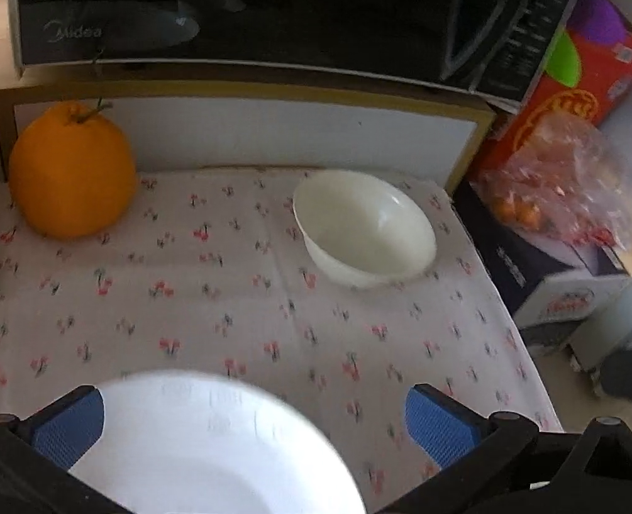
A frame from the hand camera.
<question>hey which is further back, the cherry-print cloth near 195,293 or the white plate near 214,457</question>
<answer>The more distant is the cherry-print cloth.</answer>
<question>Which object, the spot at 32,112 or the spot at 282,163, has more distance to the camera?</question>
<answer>The spot at 282,163 is the farther one.</answer>
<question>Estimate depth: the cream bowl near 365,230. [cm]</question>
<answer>About 39.4cm from the camera.</answer>
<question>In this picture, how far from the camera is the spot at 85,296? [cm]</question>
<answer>Somewhere near 28.3cm.</answer>
